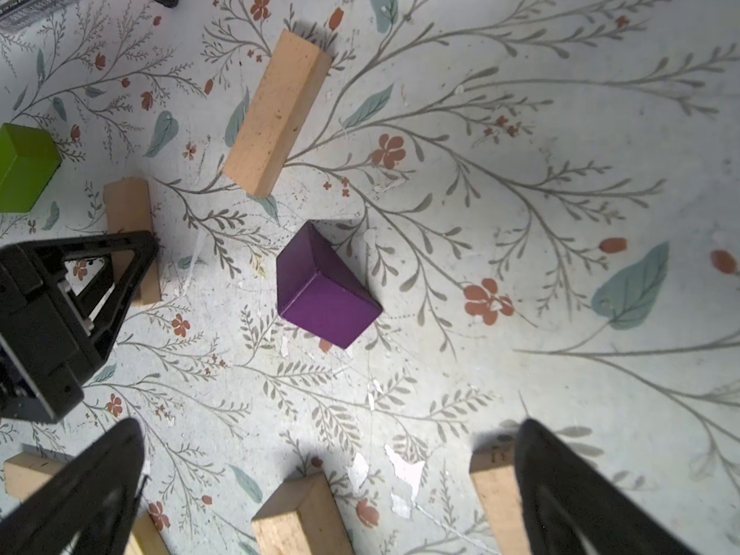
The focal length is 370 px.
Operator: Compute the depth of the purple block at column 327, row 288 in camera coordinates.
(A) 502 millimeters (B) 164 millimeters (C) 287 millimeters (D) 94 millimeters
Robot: B
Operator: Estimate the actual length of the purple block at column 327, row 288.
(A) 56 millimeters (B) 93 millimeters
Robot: A
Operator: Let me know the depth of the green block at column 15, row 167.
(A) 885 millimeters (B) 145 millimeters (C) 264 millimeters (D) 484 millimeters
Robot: C
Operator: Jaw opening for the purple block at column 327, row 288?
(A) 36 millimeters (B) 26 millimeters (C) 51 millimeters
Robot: A
